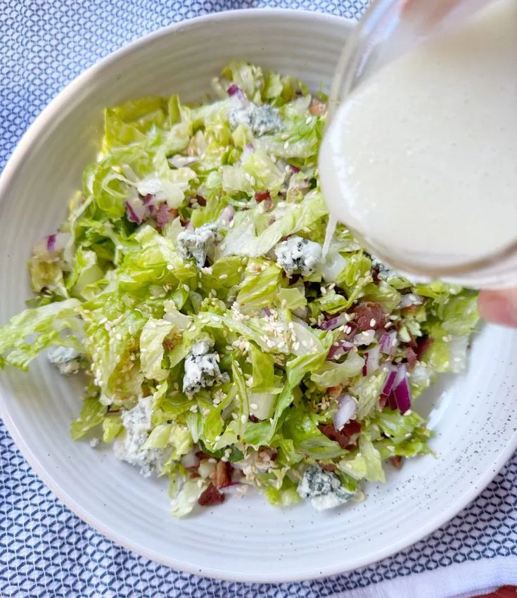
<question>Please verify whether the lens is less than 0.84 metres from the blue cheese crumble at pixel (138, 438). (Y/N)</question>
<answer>Y.</answer>
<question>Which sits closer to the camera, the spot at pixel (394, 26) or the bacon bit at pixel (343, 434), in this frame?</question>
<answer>The spot at pixel (394, 26).</answer>
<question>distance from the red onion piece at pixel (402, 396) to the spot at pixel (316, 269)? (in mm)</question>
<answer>About 66 millimetres.</answer>
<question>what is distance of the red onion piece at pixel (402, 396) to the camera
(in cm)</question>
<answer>About 38.2 centimetres.</answer>
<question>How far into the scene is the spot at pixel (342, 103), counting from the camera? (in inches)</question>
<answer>About 12.4 inches.</answer>
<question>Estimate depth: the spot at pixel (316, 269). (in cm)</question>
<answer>About 36.9 centimetres.</answer>
